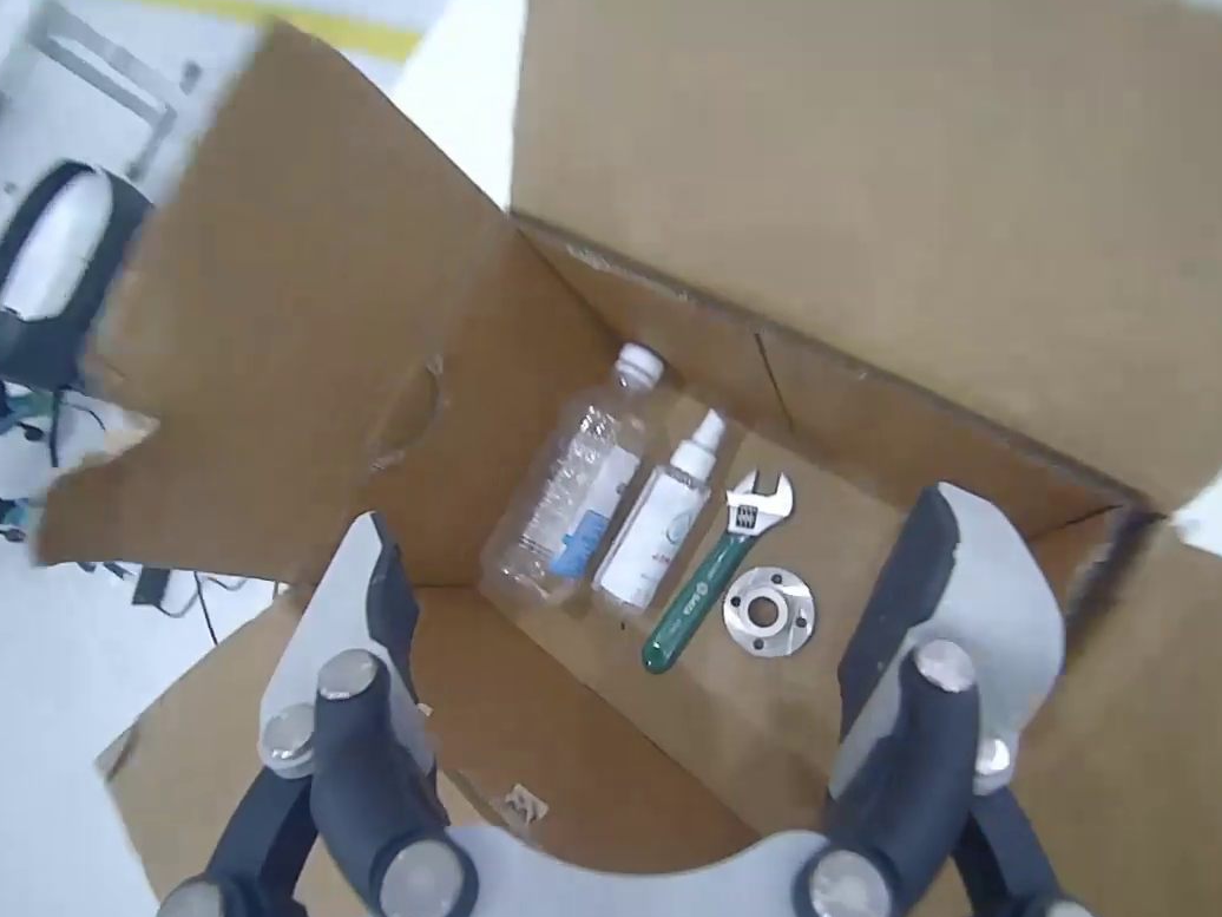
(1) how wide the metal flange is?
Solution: ~5.8 cm.
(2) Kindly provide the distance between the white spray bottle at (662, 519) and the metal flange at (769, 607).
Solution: ~8.6 cm.
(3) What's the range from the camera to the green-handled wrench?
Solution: ~36.2 cm.
